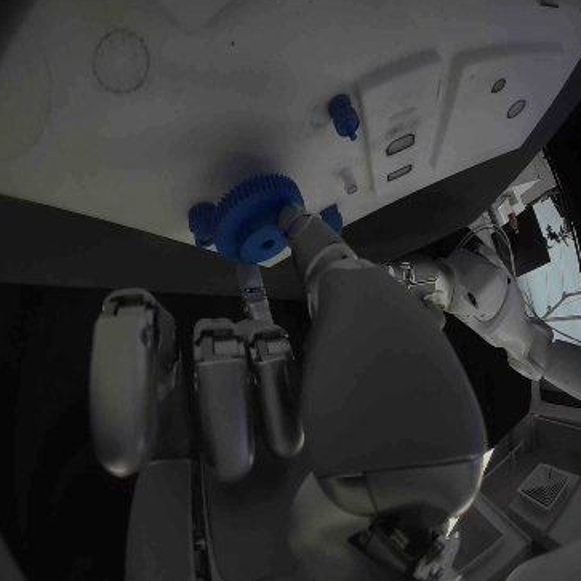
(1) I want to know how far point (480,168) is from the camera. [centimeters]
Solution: 20 cm
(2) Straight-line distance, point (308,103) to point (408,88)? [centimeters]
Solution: 6 cm
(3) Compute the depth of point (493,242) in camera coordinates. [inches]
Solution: 44 in
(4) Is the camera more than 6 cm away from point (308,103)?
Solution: yes
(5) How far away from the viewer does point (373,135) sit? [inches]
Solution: 5 in
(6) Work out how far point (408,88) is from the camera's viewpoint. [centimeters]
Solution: 9 cm
